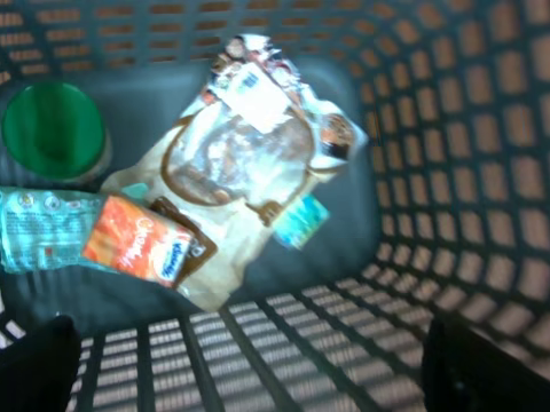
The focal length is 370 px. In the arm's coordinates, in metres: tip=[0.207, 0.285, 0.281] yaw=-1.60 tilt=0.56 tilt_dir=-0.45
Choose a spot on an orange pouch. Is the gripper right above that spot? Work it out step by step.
Orange pouch: pixel (135, 247)
Going straight down, the gripper lands at: (165, 264)
Error right in the picture ≈ -0.022 m
Error up in the picture ≈ 0.012 m
Picture right, in the arm's axes = (cos(yaw), sin(yaw)) = (cos(-1.60), sin(-1.60)) = (-0.029, -1.000)
Picture up, in the arm's axes = (-sin(yaw), cos(yaw)) = (1.000, -0.029)
Move = error right * picture right + error up * picture up = -0.022 * (-0.029, -1.000) + 0.012 * (1.000, -0.029) = (0.013, 0.022) m
Goal = tip + move = (0.207, 0.285) + (0.013, 0.022) = (0.220, 0.307) m
Distance to move = sqrt(0.013^2 + 0.022^2) = 0.026 m
Lined up (within 0.02 m)? 0.026 >= 0.02, so no
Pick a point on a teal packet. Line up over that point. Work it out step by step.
Teal packet: pixel (32, 227)
Going straight down, the gripper lands at: (165, 264)
Error right in the picture ≈ -0.103 m
Error up in the picture ≈ 0.027 m
Picture right, in the arm's axes = (cos(yaw), sin(yaw)) = (cos(-1.60), sin(-1.60)) = (-0.029, -1.000)
Picture up, in the arm's axes = (-sin(yaw), cos(yaw)) = (1.000, -0.029)
Move = error right * picture right + error up * picture up = -0.103 * (-0.029, -1.000) + 0.027 * (1.000, -0.029) = (0.030, 0.102) m
Goal = tip + move = (0.207, 0.285) + (0.030, 0.102) = (0.237, 0.387) m
Distance to move = sqrt(0.030^2 + 0.102^2) = 0.106 m
Lined up to begin with (within 0.02 m)? 0.106 >= 0.02, so no
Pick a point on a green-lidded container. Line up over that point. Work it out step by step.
Green-lidded container: pixel (53, 129)
Going straight down, the gripper lands at: (165, 264)
Error right in the picture ≈ -0.079 m
Error up in the picture ≈ 0.094 m
Picture right, in the arm's axes = (cos(yaw), sin(yaw)) = (cos(-1.60), sin(-1.60)) = (-0.029, -1.000)
Picture up, in the arm's axes = (-sin(yaw), cos(yaw)) = (1.000, -0.029)
Move = error right * picture right + error up * picture up = -0.079 * (-0.029, -1.000) + 0.094 * (1.000, -0.029) = (0.096, 0.076) m
Goal = tip + move = (0.207, 0.285) + (0.096, 0.076) = (0.303, 0.361) m
Distance to move = sqrt(0.096^2 + 0.076^2) = 0.122 m
Lined up to begin with (within 0.02 m)? 0.122 >= 0.02, so no
